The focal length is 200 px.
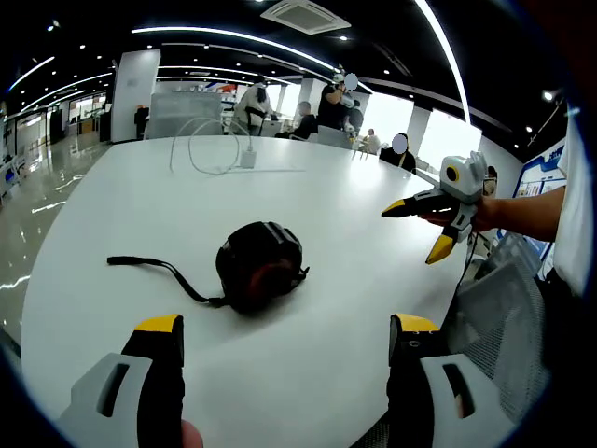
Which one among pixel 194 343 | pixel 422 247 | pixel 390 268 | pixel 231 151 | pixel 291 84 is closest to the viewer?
pixel 194 343

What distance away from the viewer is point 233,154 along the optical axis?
682mm

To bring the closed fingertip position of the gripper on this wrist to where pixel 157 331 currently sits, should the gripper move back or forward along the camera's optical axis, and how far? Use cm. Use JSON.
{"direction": "back", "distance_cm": 4.4}

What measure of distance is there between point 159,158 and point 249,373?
2.234 feet

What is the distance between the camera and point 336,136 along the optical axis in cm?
150.4

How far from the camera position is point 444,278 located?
31.8 cm

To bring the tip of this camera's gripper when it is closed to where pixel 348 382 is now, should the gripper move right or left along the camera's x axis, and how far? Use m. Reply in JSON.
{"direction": "right", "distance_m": 0.050}

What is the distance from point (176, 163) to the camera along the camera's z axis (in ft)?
1.671

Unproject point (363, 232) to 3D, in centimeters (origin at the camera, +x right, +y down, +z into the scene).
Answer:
(14.6, 1.0, 39.9)

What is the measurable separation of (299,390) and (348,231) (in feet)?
1.010

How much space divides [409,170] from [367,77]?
4.131 metres

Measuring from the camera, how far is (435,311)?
0.784 feet

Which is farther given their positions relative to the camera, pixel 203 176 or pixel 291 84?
pixel 291 84

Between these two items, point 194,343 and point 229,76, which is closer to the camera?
point 194,343

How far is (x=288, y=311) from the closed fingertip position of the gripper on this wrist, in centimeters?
9.9

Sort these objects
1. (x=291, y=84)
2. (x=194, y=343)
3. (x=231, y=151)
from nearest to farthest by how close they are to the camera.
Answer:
1. (x=194, y=343)
2. (x=231, y=151)
3. (x=291, y=84)

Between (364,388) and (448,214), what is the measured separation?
11.30 inches

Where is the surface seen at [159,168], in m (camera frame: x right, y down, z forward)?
(-0.390, -0.172, 0.457)

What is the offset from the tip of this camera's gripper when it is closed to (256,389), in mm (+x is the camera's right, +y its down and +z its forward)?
(-35, 80, 11)

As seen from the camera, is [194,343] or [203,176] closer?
[194,343]

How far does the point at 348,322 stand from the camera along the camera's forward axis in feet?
0.684

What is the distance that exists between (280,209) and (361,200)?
28.5 cm

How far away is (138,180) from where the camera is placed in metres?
0.375

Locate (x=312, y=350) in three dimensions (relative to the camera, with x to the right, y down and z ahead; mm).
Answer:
(19, 123, 172)

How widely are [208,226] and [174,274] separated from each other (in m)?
0.121

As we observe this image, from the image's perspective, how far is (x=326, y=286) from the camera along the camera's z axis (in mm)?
253

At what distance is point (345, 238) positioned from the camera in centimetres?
36.4
